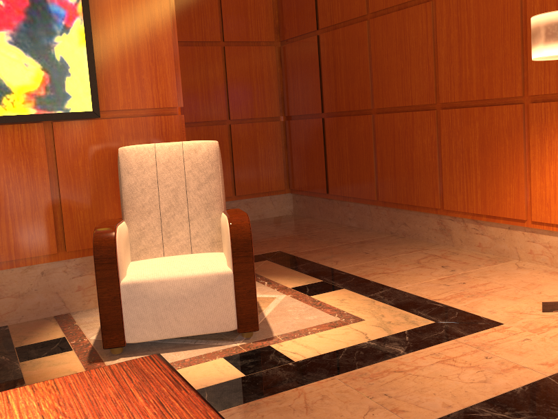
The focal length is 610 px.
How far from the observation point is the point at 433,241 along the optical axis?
4.85m

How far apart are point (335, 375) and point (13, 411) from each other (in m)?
1.56

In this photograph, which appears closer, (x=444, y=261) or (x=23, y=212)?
(x=23, y=212)

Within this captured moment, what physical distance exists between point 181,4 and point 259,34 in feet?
2.89

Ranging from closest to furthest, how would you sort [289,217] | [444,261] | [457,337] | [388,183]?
[457,337] → [444,261] → [388,183] → [289,217]

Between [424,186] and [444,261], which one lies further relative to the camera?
[424,186]

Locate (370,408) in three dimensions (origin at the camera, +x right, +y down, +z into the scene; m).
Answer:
(0.33, 0.71, 2.20)

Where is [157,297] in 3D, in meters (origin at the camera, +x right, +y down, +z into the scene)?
(-0.57, 0.41, 2.86)

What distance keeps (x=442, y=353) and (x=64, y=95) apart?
2411 mm

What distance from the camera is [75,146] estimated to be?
3522 mm

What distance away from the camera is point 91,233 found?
361 cm

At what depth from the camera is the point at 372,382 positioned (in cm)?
240

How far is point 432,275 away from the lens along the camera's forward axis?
389 centimetres

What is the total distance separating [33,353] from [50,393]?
1.96 meters

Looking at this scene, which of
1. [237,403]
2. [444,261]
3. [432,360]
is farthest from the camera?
[444,261]

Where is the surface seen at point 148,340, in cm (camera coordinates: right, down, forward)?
(-61, 62, 290)

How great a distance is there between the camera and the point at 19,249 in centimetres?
344

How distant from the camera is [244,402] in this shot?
2.32m

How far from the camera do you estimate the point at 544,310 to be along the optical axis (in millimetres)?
3058

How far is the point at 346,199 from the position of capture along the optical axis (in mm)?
5799

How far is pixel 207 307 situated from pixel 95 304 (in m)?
1.11

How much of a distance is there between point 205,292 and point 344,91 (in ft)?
10.5

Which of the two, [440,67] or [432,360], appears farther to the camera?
[440,67]
